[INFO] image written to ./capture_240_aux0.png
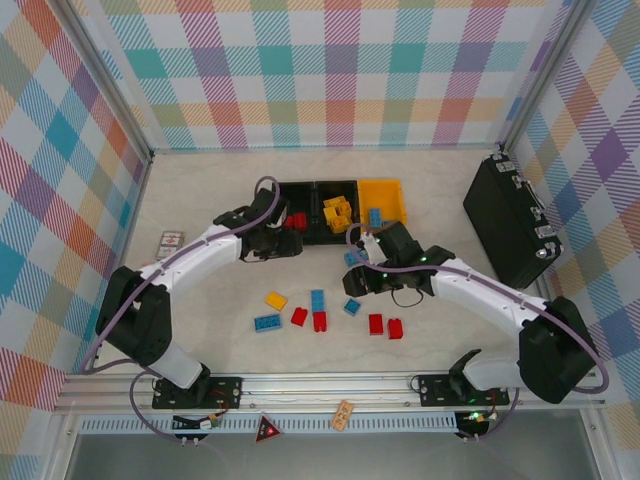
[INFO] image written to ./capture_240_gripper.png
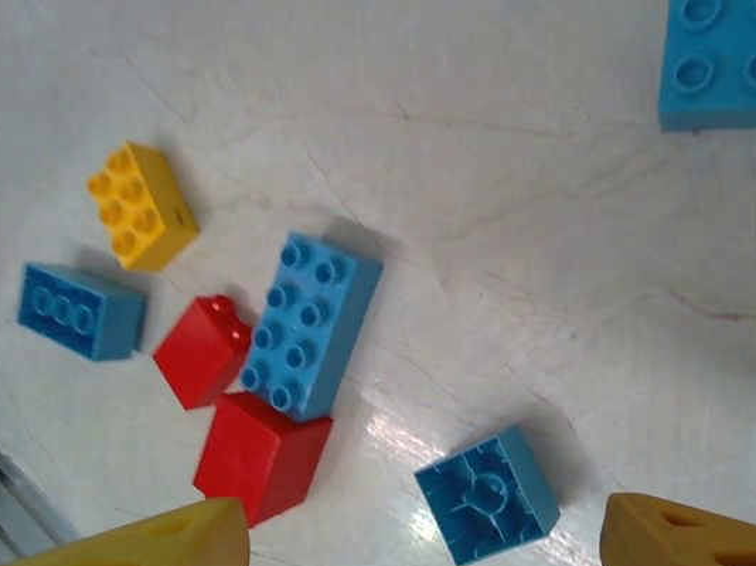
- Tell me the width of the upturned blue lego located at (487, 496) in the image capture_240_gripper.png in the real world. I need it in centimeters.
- ~3.7 centimeters
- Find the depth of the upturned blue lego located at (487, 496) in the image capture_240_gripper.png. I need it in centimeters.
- ~17.6 centimeters
